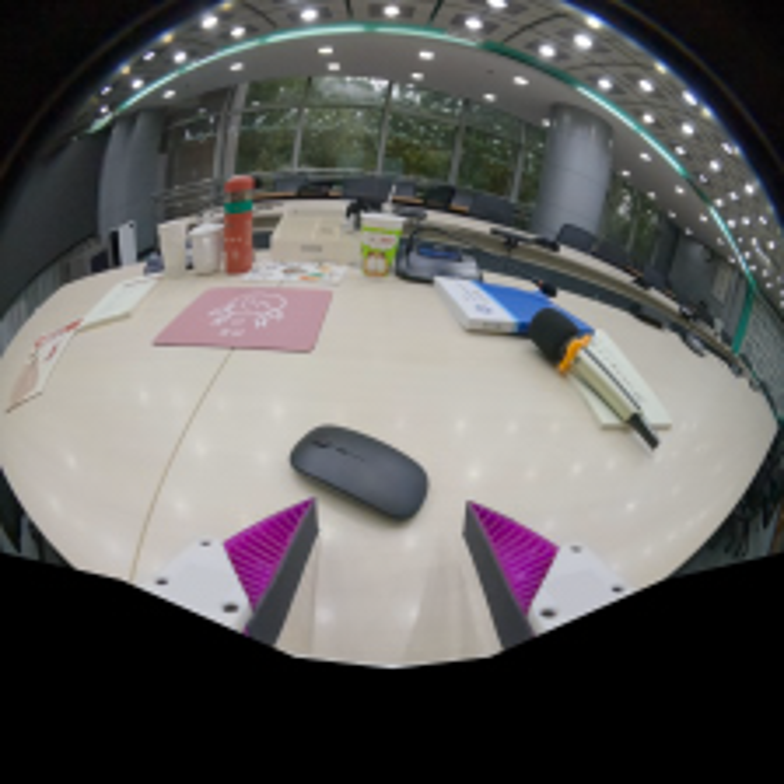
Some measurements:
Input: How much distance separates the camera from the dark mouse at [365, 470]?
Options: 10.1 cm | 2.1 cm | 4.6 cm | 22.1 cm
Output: 22.1 cm
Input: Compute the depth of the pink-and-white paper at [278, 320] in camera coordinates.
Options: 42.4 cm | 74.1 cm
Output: 42.4 cm
